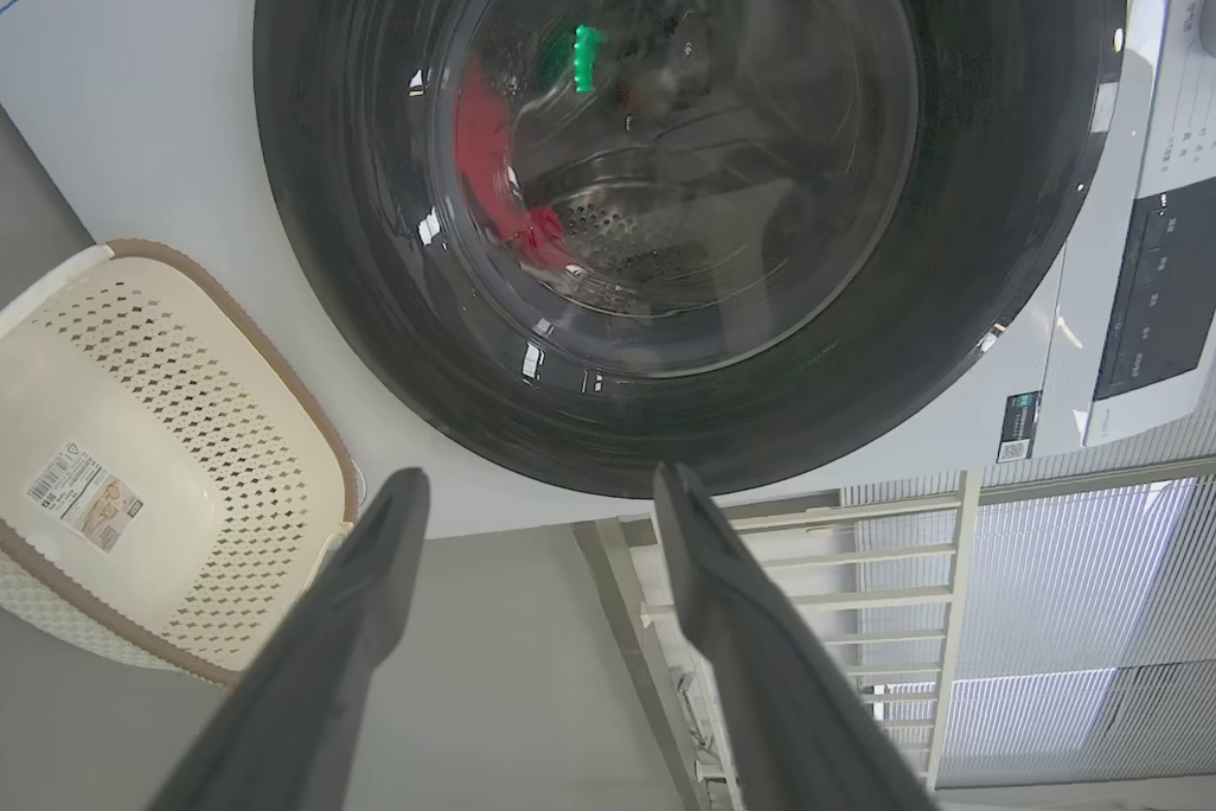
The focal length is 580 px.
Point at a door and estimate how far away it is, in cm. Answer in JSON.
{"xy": [351, 273], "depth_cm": 39.2}
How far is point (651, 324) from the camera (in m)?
0.445
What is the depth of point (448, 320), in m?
0.413
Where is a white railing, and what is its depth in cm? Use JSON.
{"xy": [908, 593], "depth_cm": 147.7}
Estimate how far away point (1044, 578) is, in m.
1.476
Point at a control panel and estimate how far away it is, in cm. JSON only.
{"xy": [1169, 285], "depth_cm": 35.0}
